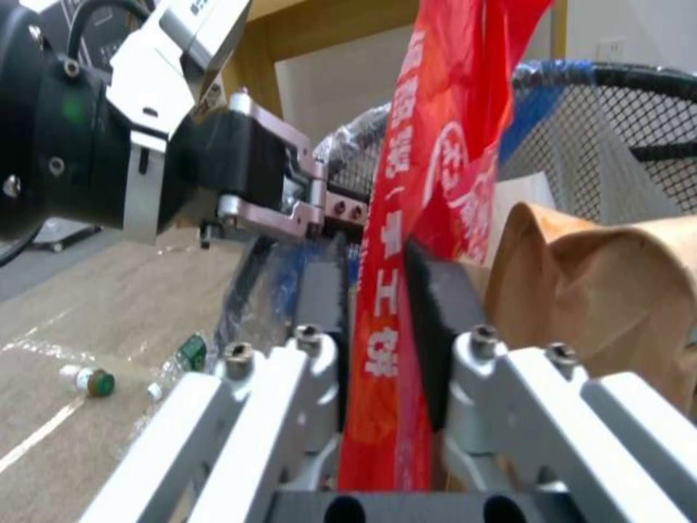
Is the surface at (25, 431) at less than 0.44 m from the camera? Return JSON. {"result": false}
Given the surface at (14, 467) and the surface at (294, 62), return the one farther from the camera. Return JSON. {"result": "surface at (294, 62)"}
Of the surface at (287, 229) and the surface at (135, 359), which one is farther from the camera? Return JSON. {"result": "surface at (135, 359)"}
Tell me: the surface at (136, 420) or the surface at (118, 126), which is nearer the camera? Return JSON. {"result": "surface at (118, 126)"}
